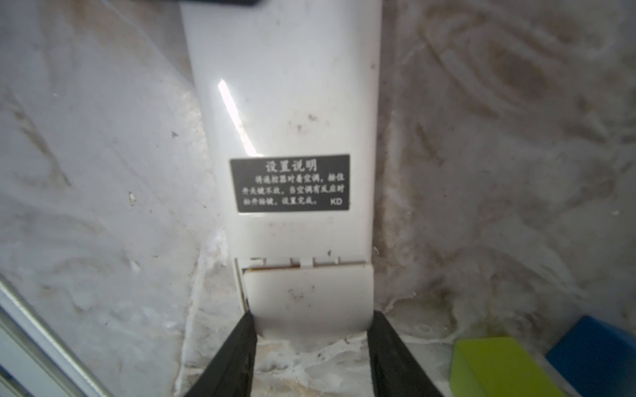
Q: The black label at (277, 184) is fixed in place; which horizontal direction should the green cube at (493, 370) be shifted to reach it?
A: left
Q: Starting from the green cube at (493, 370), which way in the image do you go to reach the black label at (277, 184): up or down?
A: up
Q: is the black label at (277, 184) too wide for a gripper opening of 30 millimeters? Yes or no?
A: no
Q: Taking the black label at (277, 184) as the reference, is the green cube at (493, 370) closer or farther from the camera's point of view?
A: farther
